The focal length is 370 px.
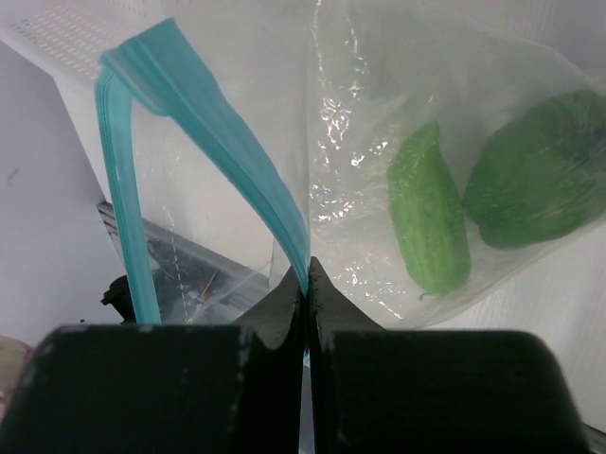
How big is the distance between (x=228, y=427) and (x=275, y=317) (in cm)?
6.1

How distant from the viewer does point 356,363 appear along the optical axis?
3.5 cm

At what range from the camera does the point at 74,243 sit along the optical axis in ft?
2.137

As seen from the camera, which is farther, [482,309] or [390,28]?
[482,309]

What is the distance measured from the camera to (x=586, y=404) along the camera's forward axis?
33.0 cm

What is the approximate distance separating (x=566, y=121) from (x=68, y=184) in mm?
661

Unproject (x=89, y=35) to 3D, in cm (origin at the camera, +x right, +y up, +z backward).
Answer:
(-24.9, 19.9, -42.4)

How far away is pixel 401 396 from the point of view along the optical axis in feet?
0.106

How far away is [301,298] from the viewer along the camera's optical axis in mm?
110

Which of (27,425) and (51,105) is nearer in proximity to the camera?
(27,425)

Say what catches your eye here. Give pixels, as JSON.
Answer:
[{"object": "blue zipper", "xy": [238, 161]}]

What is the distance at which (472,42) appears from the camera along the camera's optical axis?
25.1 centimetres

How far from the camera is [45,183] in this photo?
0.581m

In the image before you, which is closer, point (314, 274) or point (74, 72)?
point (314, 274)

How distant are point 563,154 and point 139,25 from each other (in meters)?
0.442

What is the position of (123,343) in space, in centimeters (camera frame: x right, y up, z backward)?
(-1.8, -1.3, -3.6)

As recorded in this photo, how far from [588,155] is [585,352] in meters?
0.172

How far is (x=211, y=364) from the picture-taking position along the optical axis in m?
0.034
